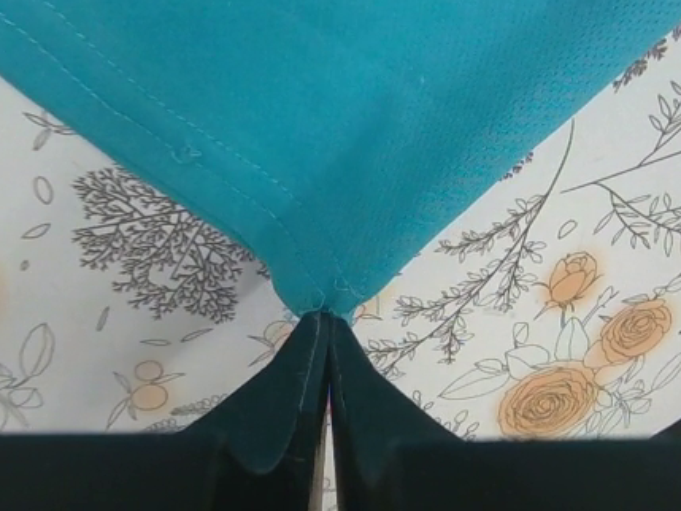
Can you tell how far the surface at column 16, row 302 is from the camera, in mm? 169 mm.
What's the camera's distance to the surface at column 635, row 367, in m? 0.232 m.
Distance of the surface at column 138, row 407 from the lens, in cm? 19.6 cm.
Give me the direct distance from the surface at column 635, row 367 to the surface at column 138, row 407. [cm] 17.7 cm.
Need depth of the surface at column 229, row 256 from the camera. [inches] 6.8 in.
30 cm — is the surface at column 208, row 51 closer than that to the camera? Yes.
